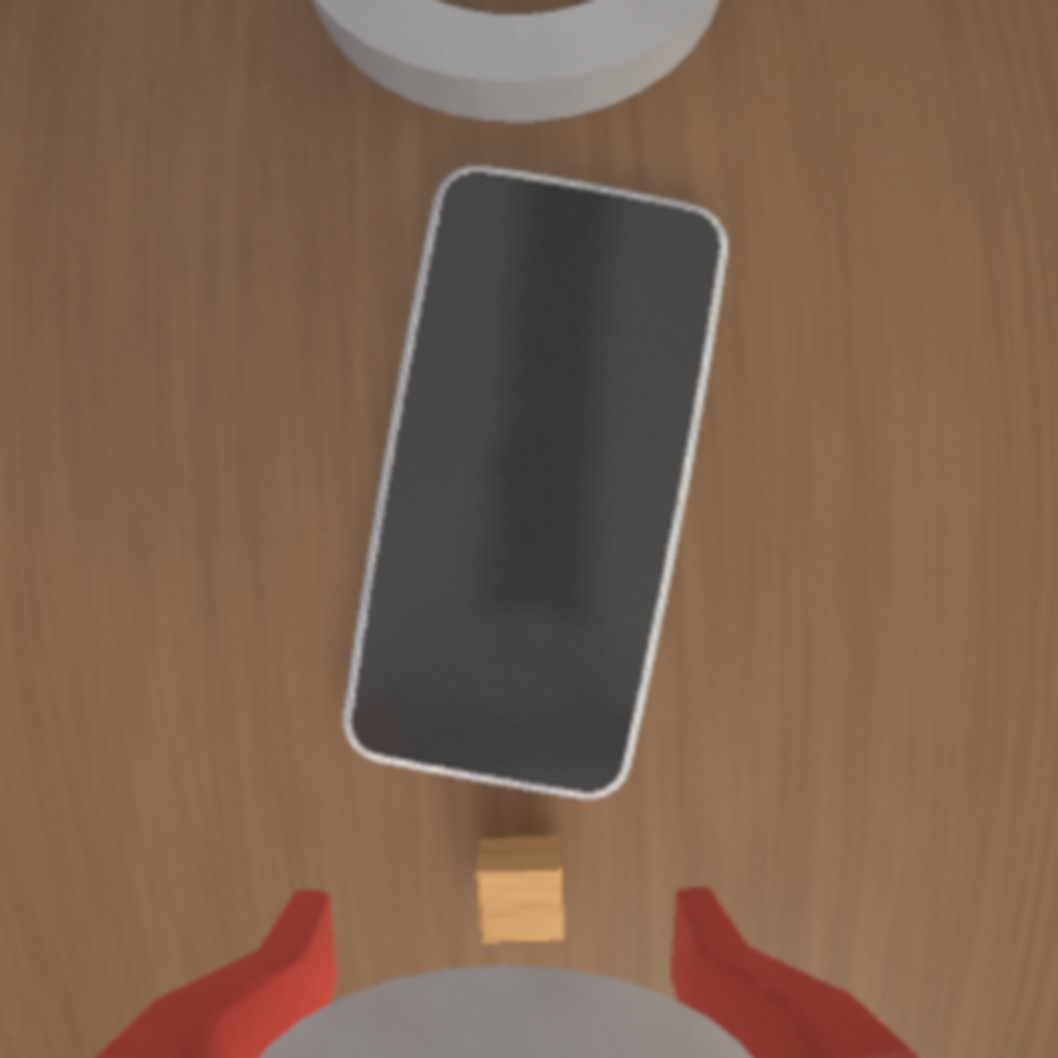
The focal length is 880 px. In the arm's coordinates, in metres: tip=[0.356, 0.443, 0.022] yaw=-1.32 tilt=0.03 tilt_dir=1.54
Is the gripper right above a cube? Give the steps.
Cube: pixel (521, 888)
Spot straight below the gripper: (506, 885)
Offset right in the image ≈ 0.003 m
Offset up in the image ≈ -0.001 m
Image right, in the arm's axes = (cos(yaw), sin(yaw)) = (cos(-1.32), sin(-1.32)) = (0.248, -0.969)
Image up, in the arm's axes = (-sin(yaw), cos(yaw)) = (0.969, 0.248)
Move = offset right × image right + offset up × image up = 0.003 × (0.248, -0.969) + (-0.001) × (0.969, 0.248) = (0.000, -0.003) m
Goal = tip + move = (0.356, 0.443) + (0.000, -0.003) = (0.356, 0.440) m
Length of the move = √(0.000² + (-0.003)²) = 0.003 m
Lined up (within 0.02 m)? 0.003 < 0.02, so yes
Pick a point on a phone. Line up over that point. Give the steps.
Phone: pixel (533, 482)
Spot straight below the gripper: (506, 885)
Offset right in the image ≈ 0.006 m
Offset up in the image ≈ 0.093 m
Image right, in the arm's axes = (cos(yaw), sin(yaw)) = (cos(-1.32), sin(-1.32)) = (0.248, -0.969)
Image up, in the arm's axes = (-sin(yaw), cos(yaw)) = (0.969, 0.248)
Move = offset right × image right + offset up × image up = 0.006 × (0.248, -0.969) + 0.093 × (0.969, 0.248) = (0.092, 0.017) m
Goal = tip + move = (0.356, 0.443) + (0.092, 0.017) = (0.448, 0.460) m
Length of the move = √(0.092² + 0.017²) = 0.094 m
Lined up before the move (within 0.02 m)? 0.094 ≥ 0.02, so no
